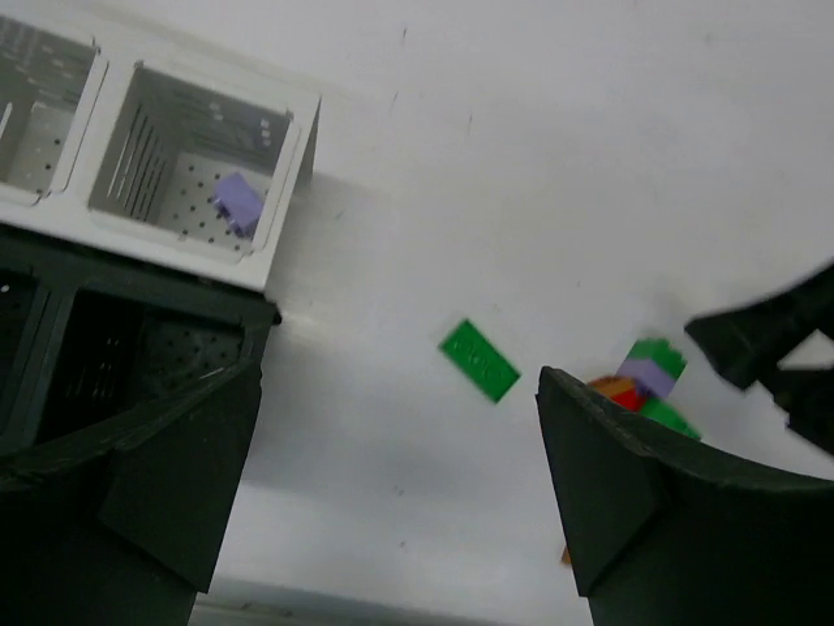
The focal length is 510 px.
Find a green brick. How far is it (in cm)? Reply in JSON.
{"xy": [467, 348], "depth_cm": 39.8}
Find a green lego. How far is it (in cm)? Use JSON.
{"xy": [658, 348], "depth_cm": 41.3}
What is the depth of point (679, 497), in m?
0.068
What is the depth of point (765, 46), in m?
0.502
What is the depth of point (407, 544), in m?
0.384
